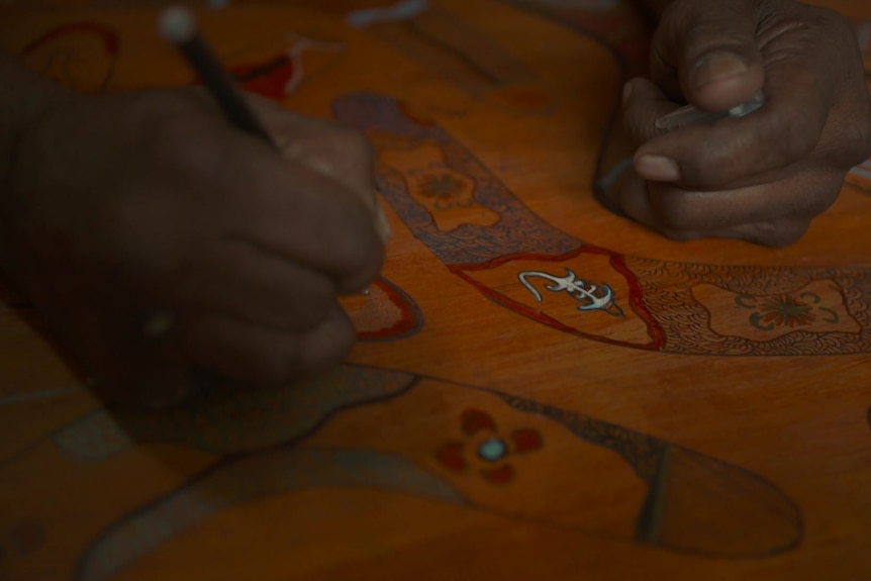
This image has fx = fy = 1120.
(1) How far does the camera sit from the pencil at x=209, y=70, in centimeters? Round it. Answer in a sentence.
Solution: The image puts the pencil at x=209, y=70 at a depth of 48 cm.
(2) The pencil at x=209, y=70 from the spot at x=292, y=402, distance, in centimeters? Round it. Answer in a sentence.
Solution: A straight line from the pencil at x=209, y=70 to the spot at x=292, y=402 would be 19 cm long.
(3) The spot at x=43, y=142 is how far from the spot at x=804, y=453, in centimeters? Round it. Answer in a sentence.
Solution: The actual distance between the spot at x=804, y=453 and the spot at x=43, y=142 is close to 42 cm.
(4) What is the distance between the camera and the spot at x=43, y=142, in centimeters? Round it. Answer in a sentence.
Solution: In this image, the depth of the spot at x=43, y=142 is roughly 55 cm.
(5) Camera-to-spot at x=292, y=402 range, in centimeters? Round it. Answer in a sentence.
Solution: The spot at x=292, y=402 has a depth from the camera of 58 cm.
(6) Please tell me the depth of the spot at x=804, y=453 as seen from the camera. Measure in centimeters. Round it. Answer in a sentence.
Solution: The z-distance from the camera to the spot at x=804, y=453 is 58 cm.
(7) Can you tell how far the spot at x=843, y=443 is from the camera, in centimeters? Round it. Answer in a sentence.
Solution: Measured from the camera, the spot at x=843, y=443 is 59 cm away.
